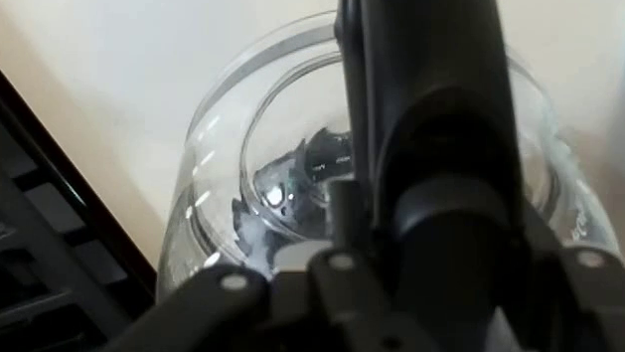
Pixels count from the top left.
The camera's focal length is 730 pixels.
pixel column 278, row 0 distance from lens (m):
0.339
distance from pixel column 79, row 133 to pixel column 570, row 269 (m):
0.315
pixel column 570, row 269 z-depth (m):
0.127
pixel column 163, row 110 z-depth (m):
0.379
distant one of pixel column 79, row 133, pixel column 395, row 70:
pixel column 79, row 133
